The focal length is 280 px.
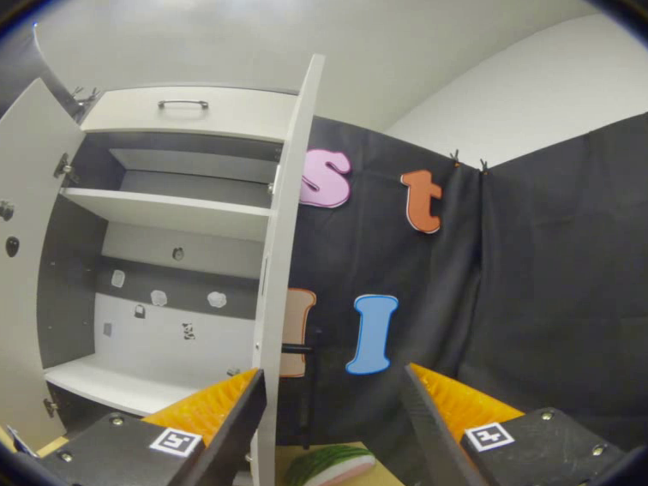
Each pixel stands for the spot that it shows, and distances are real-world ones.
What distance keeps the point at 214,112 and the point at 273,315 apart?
513mm

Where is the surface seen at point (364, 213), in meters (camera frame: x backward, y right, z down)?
(-0.895, 0.134, -0.113)

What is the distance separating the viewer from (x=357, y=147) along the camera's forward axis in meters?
0.941

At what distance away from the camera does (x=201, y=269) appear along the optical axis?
0.713 meters

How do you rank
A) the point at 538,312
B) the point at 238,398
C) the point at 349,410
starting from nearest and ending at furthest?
1. the point at 238,398
2. the point at 538,312
3. the point at 349,410

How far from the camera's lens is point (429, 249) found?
902 millimetres

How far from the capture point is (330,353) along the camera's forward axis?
2.750 feet

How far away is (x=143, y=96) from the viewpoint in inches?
18.40

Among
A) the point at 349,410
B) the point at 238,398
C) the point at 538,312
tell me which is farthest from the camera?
the point at 349,410

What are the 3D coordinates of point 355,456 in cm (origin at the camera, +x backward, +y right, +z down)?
(-58.1, 8.9, 71.1)

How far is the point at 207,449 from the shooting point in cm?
6.4

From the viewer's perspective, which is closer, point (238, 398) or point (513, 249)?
point (238, 398)

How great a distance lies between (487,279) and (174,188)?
3.537 ft

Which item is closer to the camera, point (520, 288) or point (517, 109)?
point (520, 288)

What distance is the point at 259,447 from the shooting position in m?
0.172

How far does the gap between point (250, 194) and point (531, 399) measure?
113.5 cm

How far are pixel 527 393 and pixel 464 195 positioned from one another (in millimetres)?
826

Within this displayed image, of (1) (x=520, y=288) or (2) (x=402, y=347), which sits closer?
(1) (x=520, y=288)

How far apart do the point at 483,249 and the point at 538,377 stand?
1.814 feet

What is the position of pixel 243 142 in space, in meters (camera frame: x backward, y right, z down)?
(-0.513, -0.165, -0.233)

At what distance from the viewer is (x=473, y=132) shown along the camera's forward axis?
46.50 inches

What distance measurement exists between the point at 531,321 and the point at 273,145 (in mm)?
905

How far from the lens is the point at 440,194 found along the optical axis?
0.921 m
